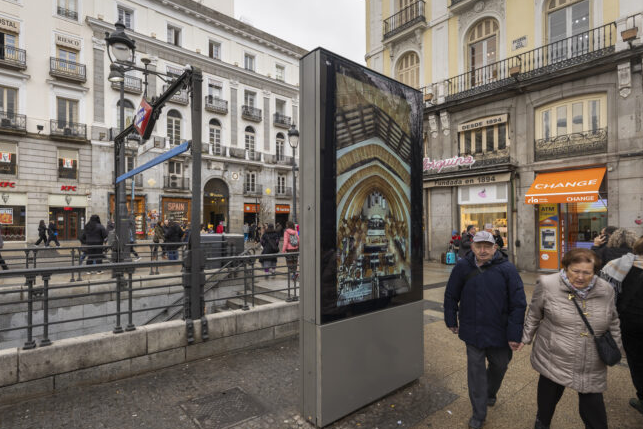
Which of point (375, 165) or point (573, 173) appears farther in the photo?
point (573, 173)

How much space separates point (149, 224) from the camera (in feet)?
87.4

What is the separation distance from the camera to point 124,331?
4.25 metres

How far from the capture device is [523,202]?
45.9 ft

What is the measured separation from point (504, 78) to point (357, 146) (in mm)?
14077

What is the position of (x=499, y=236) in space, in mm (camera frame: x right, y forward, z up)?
(6020, 12388, -772)

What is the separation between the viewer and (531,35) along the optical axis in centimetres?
1441

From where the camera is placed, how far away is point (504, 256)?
135 inches

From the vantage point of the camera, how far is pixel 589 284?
2.78 meters

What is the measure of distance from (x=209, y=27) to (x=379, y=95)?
34.5 metres

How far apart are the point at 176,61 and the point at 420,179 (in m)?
31.8

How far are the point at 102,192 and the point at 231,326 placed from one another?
2481cm

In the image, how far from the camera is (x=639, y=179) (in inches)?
461

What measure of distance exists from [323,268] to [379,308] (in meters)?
0.94

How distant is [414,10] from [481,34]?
3.63 meters

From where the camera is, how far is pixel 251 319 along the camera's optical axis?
5406 mm

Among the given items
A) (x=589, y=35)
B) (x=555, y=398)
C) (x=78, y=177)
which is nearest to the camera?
(x=555, y=398)

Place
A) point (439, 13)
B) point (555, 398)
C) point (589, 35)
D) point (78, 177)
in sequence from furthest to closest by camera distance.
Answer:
point (78, 177)
point (439, 13)
point (589, 35)
point (555, 398)

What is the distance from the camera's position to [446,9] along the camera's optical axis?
1666 cm

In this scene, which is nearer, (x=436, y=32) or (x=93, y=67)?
(x=436, y=32)

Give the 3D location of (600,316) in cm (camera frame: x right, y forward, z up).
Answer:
(207, 274, -77)

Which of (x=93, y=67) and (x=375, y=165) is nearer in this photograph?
(x=375, y=165)

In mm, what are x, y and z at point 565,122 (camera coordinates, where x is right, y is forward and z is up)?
(8709, 13362, 3279)
